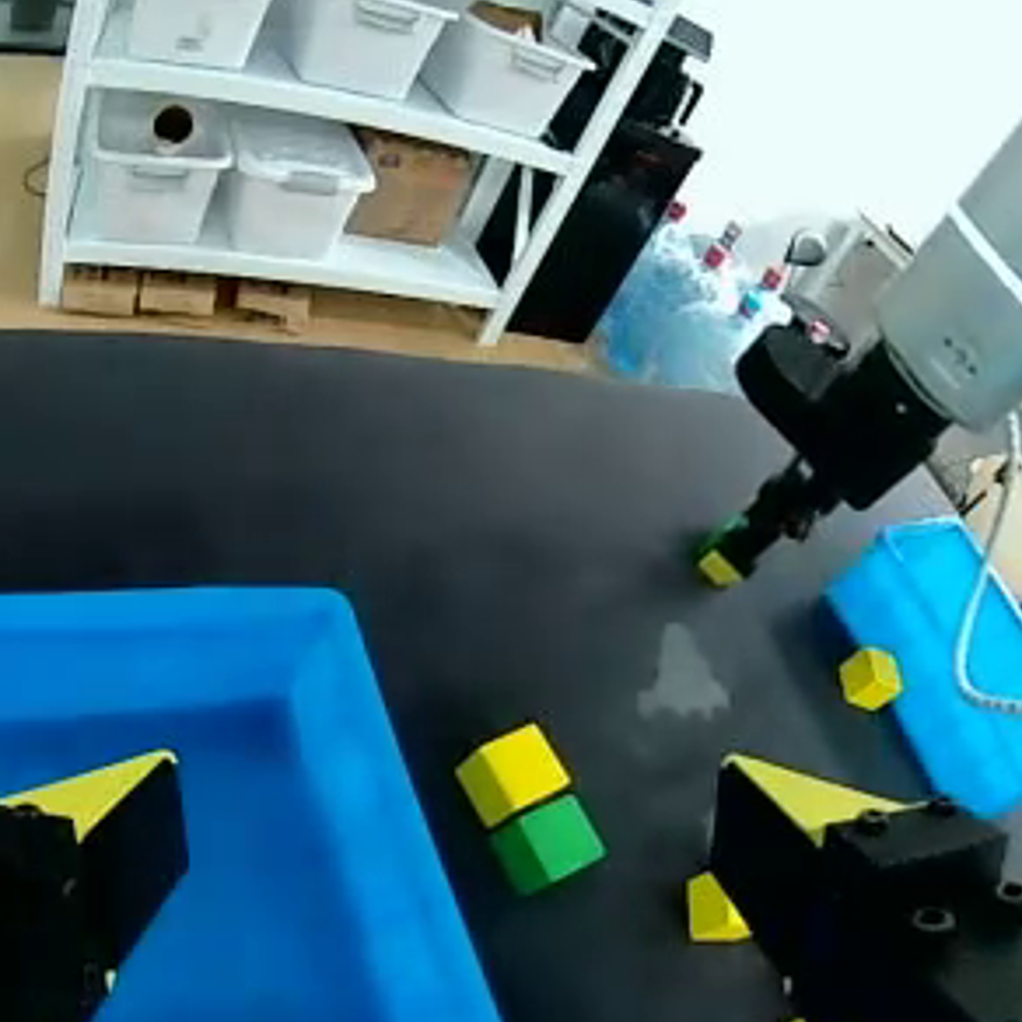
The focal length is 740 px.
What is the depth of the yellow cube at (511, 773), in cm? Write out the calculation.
Actual size ≈ 3.8 cm
Endpoints: (471, 796), (551, 751)
Size in the image = √((551 - 471)² + (796 - 751)²) = 92 px
Depth = focal length × actual size / size in the image = 740 × 3.8 / 92 = 30.6 cm
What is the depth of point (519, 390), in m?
0.51
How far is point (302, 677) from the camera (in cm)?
27.2
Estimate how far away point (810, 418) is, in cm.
36.2
